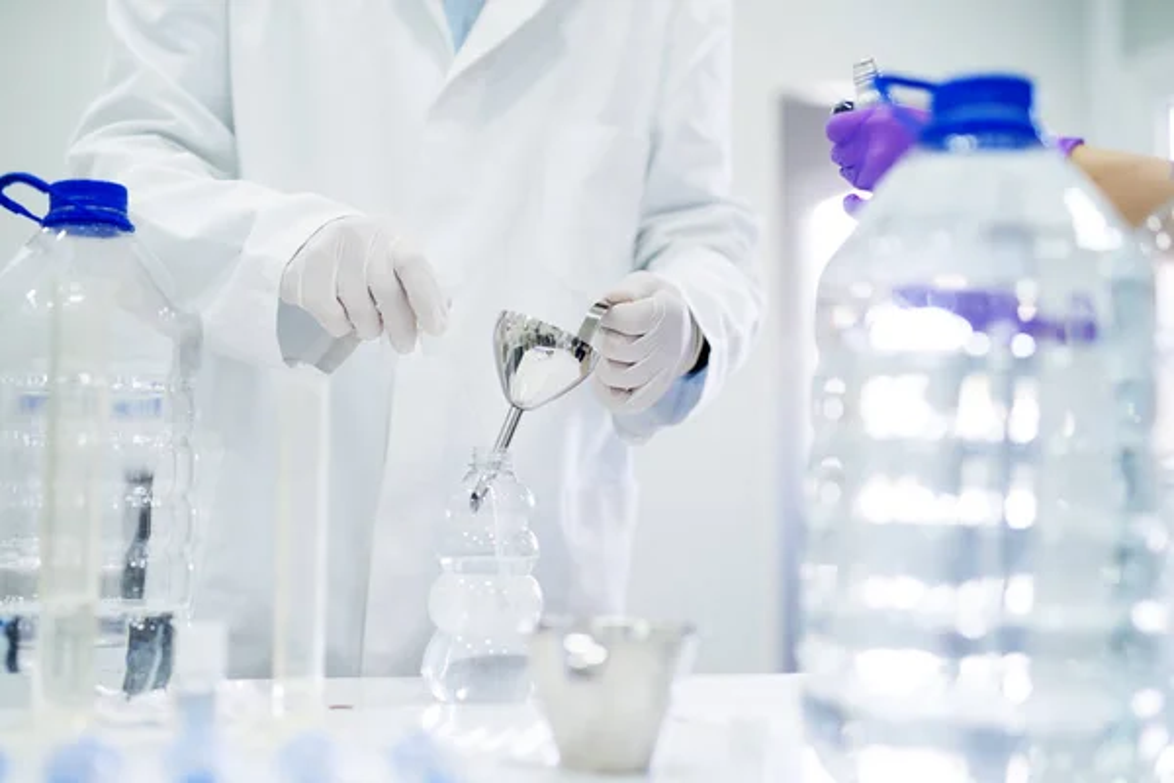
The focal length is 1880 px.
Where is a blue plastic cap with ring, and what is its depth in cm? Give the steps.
Location: (971, 110)
Endpoints: (881, 96), (1034, 118)
Size in pixels = √((1034 - 881)² + (118 - 96)²) = 155 px
Physical size ≈ 7.1 cm
Depth = focal length · physical size / size in pixels = 1880 · 7.1 / 155 = 86.1 cm
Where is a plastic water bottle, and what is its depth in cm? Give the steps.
Location: (983, 474)
Endpoints: (983, 81), (989, 780)
Size in pixels = √((989 - 983)² + (780 - 81)²) = 699 px
Physical size ≈ 33.0 cm
Depth = focal length · physical size / size in pixels = 1880 · 33.0 / 699 = 88.8 cm
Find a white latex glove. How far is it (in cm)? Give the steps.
Location: (364, 284)
Endpoints: (294, 257), (447, 318)
Size in pixels = √((447 - 294)² + (318 - 257)²) = 165 px
Physical size ≈ 10.5 cm
Depth = focal length · physical size / size in pixels = 1880 · 10.5 / 165 = 119.6 cm
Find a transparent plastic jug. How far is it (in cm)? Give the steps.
Location: (484, 590)
Endpoints: (474, 701), (496, 453)
Size in pixels = √((496 - 474)² + (701 - 453)²) = 249 px
Physical size ≈ 15.6 cm
Depth = focal length · physical size / size in pixels = 1880 · 15.6 / 249 = 117.8 cm
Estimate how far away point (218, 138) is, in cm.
141.4
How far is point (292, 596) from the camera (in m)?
1.05
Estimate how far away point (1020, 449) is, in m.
0.89
